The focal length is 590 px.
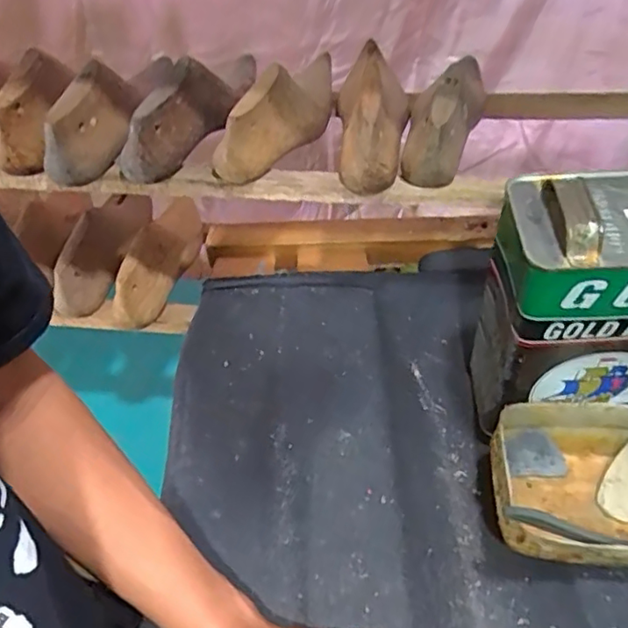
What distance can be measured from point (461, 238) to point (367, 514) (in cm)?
38.4

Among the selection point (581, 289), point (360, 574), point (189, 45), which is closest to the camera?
point (581, 289)

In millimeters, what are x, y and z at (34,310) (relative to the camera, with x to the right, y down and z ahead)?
(-170, -2, 361)

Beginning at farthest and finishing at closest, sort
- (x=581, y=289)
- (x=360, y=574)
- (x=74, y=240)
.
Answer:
(x=74, y=240) > (x=360, y=574) > (x=581, y=289)

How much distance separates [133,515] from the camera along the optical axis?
0.418 metres

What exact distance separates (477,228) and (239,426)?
0.400 meters

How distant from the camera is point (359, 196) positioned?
1.799 ft

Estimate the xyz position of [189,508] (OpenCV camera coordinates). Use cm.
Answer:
(-11.4, 17.8, 54.3)

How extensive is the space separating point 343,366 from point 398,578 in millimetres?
221

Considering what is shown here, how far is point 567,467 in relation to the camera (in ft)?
1.792

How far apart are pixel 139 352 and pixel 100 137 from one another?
477mm

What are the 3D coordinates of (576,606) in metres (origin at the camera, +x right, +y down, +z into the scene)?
(0.212, 0.236, 0.479)

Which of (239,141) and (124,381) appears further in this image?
(124,381)

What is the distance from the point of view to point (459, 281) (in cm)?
70.7

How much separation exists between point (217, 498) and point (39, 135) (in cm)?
37.6

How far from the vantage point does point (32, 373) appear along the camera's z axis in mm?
400

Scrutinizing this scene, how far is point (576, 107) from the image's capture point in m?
0.620

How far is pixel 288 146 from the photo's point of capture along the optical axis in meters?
0.578

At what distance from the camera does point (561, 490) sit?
0.529m

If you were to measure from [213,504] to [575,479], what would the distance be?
328 millimetres

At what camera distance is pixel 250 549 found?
0.514m

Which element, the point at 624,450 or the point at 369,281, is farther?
the point at 369,281
